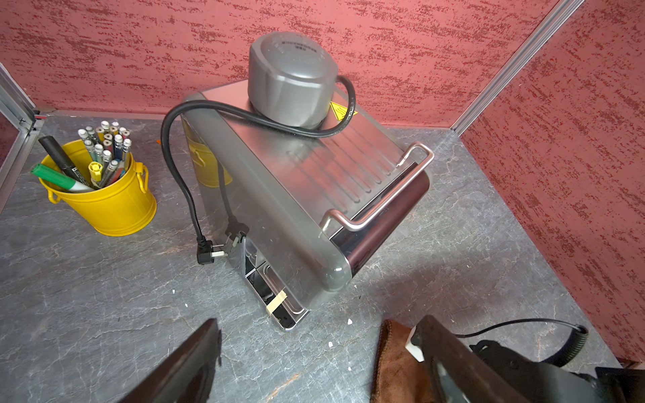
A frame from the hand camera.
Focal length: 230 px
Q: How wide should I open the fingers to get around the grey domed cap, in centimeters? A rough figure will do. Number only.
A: 7
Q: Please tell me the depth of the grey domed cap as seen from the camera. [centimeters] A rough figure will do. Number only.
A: 17
